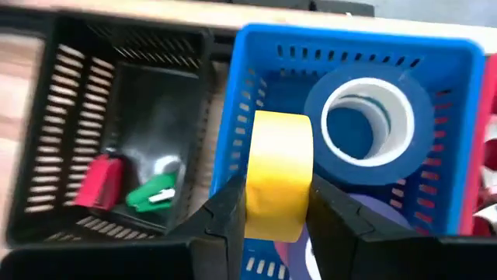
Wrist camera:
the yellow tape roll grip opening: 0.023 m.
length estimate for the yellow tape roll: 0.052 m.
closer: the black bin at (x=70, y=57) or the yellow tape roll: The yellow tape roll.
depth reading for the blue bin at (x=236, y=117): 0.136 m.
